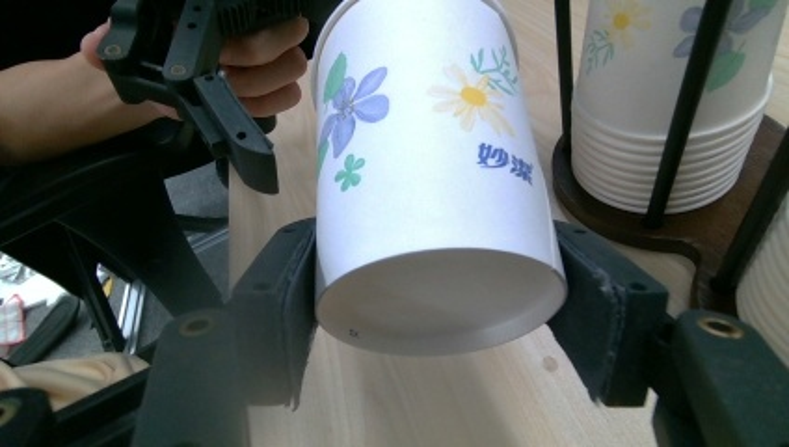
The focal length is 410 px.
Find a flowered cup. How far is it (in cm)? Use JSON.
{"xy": [441, 274], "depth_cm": 6.7}
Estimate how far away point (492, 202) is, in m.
0.065
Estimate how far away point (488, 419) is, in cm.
16.5
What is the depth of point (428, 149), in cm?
6.8
